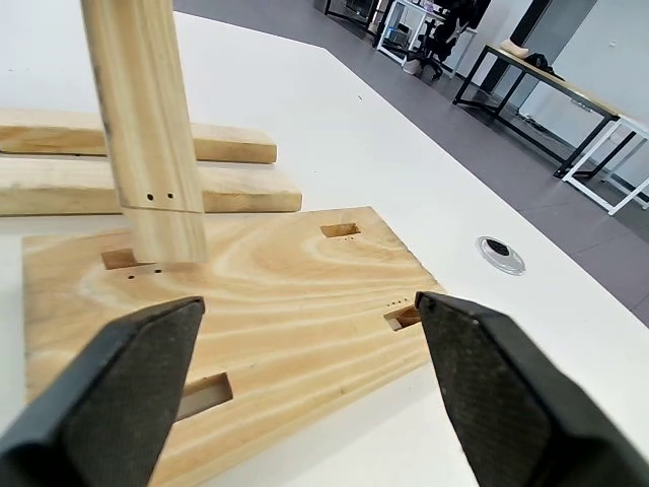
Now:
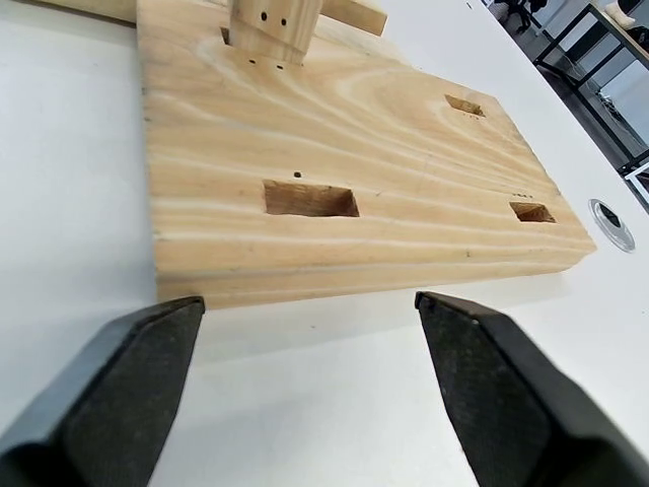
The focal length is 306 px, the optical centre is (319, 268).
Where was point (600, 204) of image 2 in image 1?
[488, 240]
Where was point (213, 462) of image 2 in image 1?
out of view
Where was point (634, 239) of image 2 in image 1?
[524, 262]
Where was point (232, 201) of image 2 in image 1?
hidden
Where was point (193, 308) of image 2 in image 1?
on the gripper
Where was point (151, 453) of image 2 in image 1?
on the gripper
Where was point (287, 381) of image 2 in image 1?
hidden
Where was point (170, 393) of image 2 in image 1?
on the gripper
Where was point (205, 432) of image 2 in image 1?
out of view
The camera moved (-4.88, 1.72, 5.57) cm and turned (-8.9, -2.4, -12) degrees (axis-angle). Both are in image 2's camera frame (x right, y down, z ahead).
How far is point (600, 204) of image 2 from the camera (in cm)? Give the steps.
Match in image 1: (488, 240)
Lens distortion: small
Without the rotation = (488, 240) rotated by (8.9, 2.4, 12) degrees = (516, 229)
Disparity in x = 516 − 600 = -84 px
Pixels from centre = 516 − 319 = 197 px
Depth = (focal length × move right − pixels from centre × move ahead) ÷ disparity = (306 × (-4.88) − 197 × 5.57) ÷ (-84) = (-1493.28 − 1097.29) ÷ (-84) = -2590.57 ÷ (-84) = 30.8 cm
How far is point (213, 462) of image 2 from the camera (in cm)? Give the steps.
Match in image 1: out of view, so can't triangulate
Depth by eye ≈ 9.5 cm
